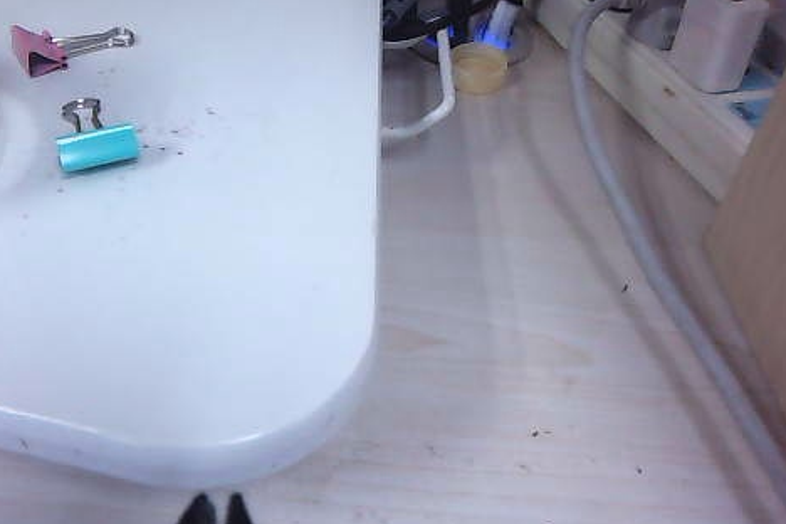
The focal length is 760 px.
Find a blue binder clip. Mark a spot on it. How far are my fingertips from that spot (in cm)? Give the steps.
Where the fingertips would meet: at (223, 504), depth: about 9.6 cm
Blue binder clip: at (96, 146), depth: about 25.5 cm
Ahead = object depth - fingertip depth = 25.5 - 9.6 = 15.9 cm
Right of the fingertips: about -5.7 cm
Down from the fingertips: about -5.7 cm
Distance = sqrt(ahead^2 + right^2 + down^2) = sqrt(15.9^2 + (-5.7)^2 + (-5.7)^2) = 17.8 cm
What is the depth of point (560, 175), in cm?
35.6
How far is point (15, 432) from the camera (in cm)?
18.6
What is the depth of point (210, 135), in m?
0.278
